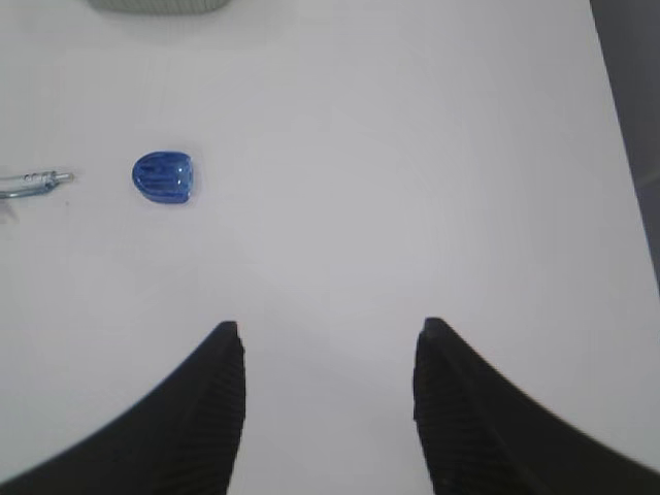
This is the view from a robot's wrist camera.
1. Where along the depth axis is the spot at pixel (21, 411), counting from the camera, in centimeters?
32.7 cm
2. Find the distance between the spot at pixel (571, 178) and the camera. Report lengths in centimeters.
41.6 cm
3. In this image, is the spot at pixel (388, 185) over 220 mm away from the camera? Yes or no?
yes
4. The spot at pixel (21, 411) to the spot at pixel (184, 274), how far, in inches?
5.2 in
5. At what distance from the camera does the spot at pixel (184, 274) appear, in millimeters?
361 mm
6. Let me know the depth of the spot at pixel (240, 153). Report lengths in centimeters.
39.3 cm
